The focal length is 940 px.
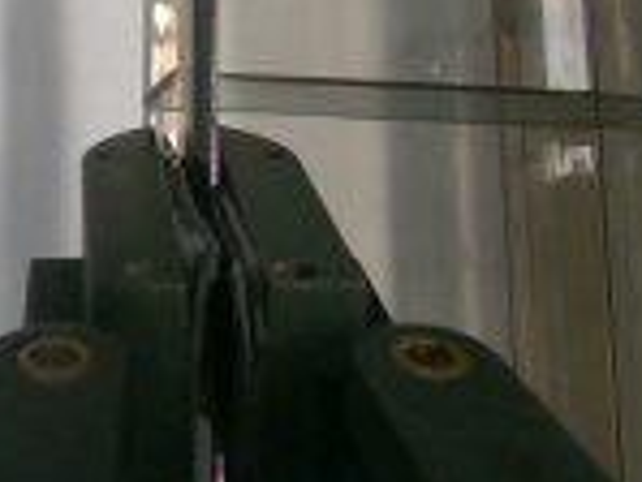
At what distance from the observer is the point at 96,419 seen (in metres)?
0.064

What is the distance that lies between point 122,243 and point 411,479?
0.105 feet

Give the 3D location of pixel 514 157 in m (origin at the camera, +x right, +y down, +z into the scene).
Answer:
(0.034, -0.016, 0.185)

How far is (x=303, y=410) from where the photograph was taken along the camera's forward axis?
0.263 feet

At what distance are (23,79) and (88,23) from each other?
0.050 feet

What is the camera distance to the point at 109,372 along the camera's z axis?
6.9 centimetres

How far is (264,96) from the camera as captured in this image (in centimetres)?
16.8

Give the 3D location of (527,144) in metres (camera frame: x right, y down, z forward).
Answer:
(0.037, -0.018, 0.186)

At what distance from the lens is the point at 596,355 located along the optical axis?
0.621ft

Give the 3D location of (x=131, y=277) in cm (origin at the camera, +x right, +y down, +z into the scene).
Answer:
(-1.6, 0.3, 7.8)

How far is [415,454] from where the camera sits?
0.217 feet

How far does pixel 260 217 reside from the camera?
87mm

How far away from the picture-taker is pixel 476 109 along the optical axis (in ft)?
0.600

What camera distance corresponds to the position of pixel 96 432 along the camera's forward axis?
6.3 cm
